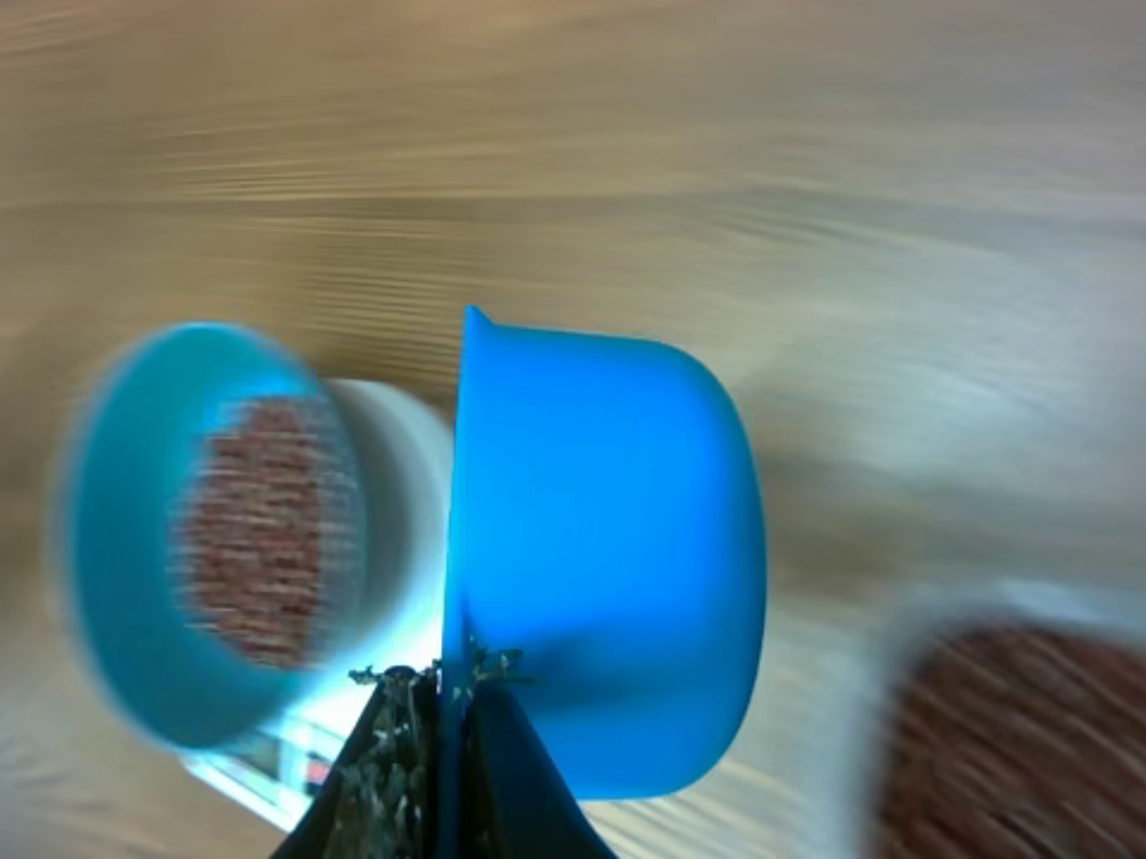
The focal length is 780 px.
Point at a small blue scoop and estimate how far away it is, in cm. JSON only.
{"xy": [605, 509], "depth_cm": 10.3}
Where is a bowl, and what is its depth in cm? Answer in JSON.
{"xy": [196, 695], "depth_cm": 33.3}
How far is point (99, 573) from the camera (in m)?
0.349
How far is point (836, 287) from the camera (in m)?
0.284
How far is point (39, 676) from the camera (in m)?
0.515
